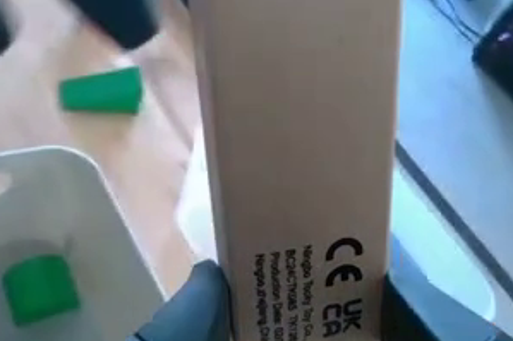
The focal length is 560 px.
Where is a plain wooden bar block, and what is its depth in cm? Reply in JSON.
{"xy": [297, 107], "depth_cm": 8.3}
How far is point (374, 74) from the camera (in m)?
0.083
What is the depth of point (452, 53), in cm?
276.4
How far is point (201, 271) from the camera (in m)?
0.101
